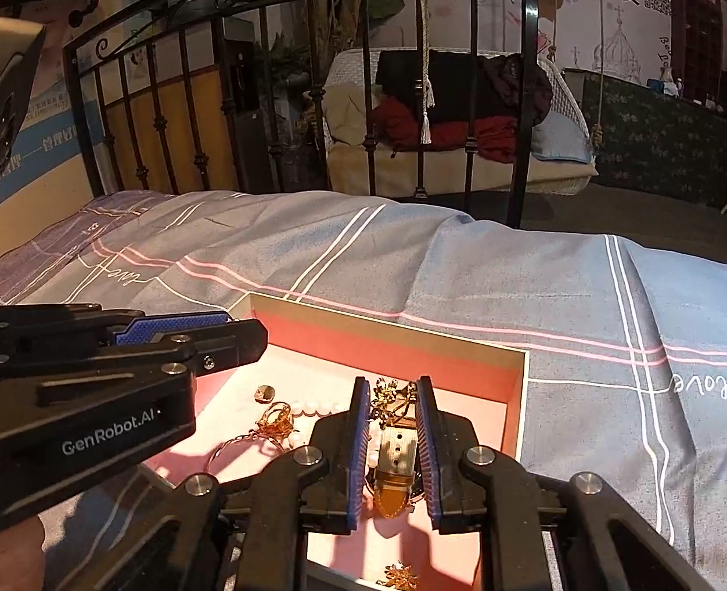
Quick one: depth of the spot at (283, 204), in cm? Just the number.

45.9

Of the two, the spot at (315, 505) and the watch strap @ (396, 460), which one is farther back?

watch strap @ (396, 460)

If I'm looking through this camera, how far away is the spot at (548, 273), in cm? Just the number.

32.1

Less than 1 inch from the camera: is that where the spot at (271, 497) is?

no

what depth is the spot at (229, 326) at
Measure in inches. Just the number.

5.1

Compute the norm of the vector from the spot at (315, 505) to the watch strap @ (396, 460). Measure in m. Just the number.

0.084

